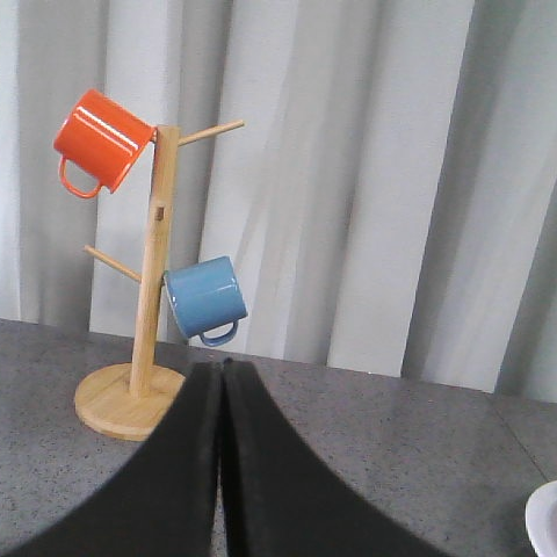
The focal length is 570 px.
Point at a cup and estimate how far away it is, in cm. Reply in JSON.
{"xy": [101, 136], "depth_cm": 50.3}
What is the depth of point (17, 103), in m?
0.652
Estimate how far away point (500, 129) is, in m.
0.631
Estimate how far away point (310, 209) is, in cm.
68.4
